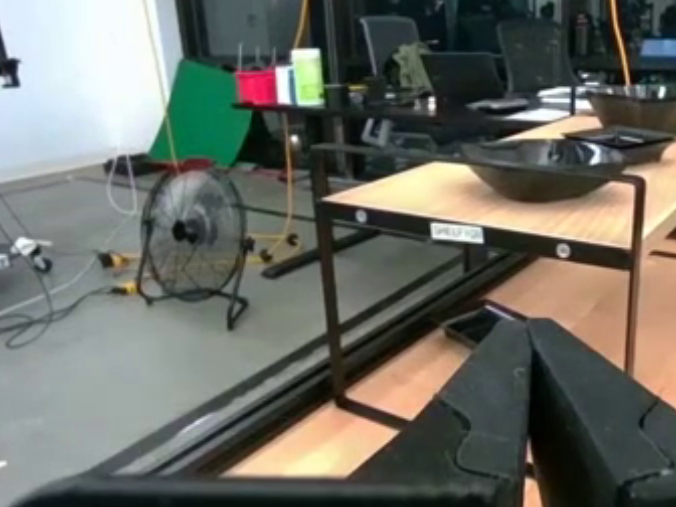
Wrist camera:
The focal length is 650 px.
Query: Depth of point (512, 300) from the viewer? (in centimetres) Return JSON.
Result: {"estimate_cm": 59.1}
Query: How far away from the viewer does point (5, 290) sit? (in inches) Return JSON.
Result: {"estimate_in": 139.1}
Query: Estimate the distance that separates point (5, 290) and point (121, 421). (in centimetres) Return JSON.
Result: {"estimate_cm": 160.4}
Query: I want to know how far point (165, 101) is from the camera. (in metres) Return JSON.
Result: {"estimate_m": 5.209}
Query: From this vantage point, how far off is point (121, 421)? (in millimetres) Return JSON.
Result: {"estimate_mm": 2264}
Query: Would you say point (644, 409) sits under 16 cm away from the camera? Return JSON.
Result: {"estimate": true}
